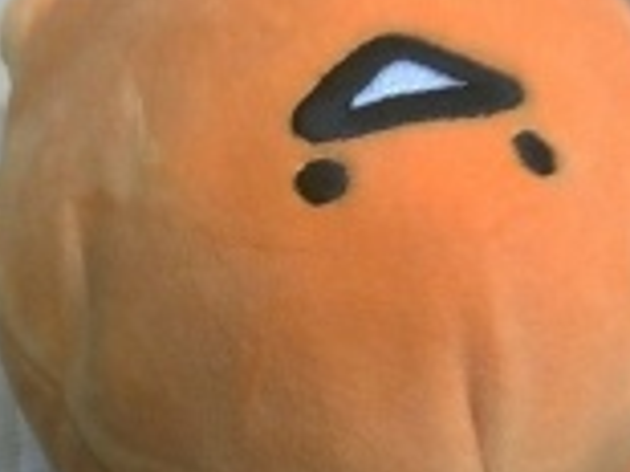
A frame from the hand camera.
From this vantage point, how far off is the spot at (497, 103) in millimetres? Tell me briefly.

Close to 115mm.

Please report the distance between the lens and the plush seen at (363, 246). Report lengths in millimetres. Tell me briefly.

It's about 105mm away.

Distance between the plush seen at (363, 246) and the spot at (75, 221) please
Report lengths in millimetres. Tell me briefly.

I get 42mm.

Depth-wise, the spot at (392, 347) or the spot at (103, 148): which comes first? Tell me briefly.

The spot at (392, 347) is nearer.

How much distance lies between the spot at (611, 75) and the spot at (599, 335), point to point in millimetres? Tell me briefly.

roughly 33mm

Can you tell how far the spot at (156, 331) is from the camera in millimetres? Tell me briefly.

Approximately 112mm.

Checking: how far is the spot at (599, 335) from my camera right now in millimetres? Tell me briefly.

107mm.

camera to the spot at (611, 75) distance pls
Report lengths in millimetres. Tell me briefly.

About 114mm from the camera.

